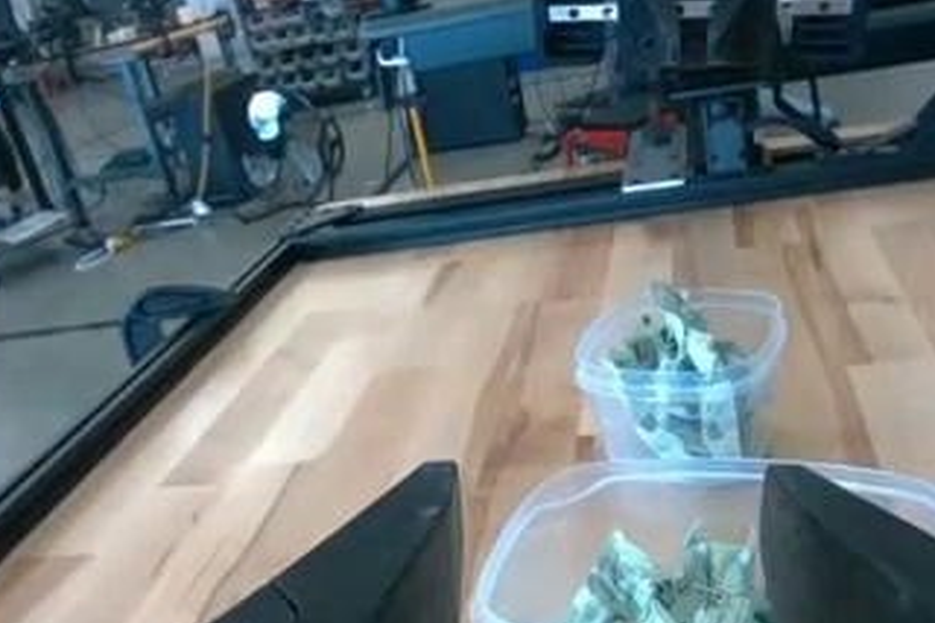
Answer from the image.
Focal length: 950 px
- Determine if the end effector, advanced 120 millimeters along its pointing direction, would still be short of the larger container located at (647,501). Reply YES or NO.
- YES.
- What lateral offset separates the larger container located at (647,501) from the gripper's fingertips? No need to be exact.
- Right: 29 millimeters.
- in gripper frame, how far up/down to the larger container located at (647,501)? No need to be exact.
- Down: 102 millimeters.
